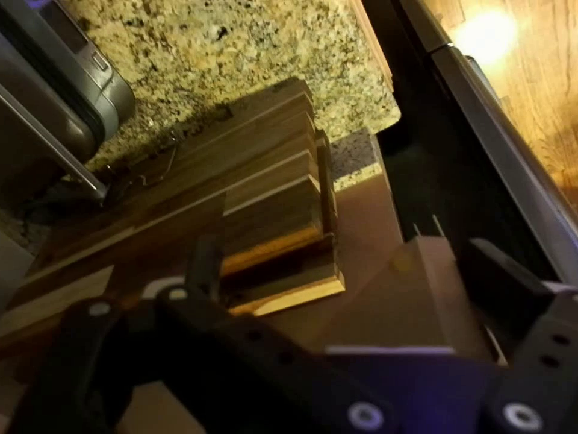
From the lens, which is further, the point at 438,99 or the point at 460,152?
the point at 438,99

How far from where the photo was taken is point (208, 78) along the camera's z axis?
2.160 ft

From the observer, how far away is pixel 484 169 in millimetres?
599

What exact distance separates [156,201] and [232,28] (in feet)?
0.860

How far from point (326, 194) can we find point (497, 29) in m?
1.384

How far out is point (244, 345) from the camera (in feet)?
0.288

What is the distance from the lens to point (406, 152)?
718 millimetres

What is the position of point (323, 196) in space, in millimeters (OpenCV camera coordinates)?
(40, -24, 518)

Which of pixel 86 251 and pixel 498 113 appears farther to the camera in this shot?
pixel 498 113

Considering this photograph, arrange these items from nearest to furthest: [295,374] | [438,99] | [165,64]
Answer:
[295,374] → [165,64] → [438,99]

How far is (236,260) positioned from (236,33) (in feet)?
1.137

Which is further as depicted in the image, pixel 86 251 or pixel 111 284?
pixel 86 251

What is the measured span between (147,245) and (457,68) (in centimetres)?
60.7

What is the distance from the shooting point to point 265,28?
2.007 feet

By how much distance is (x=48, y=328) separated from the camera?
525 millimetres

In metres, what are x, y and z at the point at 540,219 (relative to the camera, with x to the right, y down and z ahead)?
(0.276, 0.002, 0.507)

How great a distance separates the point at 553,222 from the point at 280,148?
310 millimetres

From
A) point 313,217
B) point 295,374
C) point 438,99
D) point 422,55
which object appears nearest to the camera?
point 295,374

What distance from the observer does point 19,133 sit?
1.769 feet

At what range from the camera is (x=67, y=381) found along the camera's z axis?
8.1 centimetres

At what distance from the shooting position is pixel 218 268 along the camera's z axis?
0.139 m

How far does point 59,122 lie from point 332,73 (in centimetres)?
38.6

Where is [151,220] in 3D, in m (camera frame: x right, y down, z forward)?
(-0.183, 0.005, 0.576)
